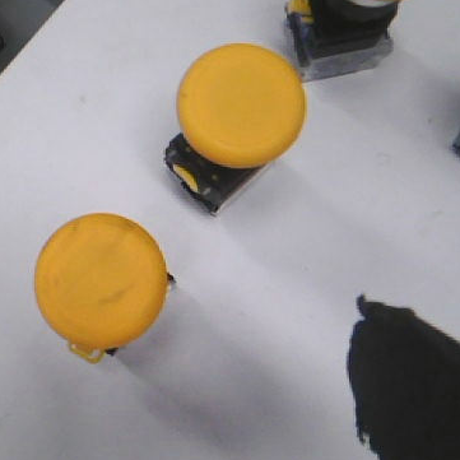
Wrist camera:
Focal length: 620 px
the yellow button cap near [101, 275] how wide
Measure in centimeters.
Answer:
3.7 cm
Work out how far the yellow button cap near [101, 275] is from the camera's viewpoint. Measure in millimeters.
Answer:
174 mm
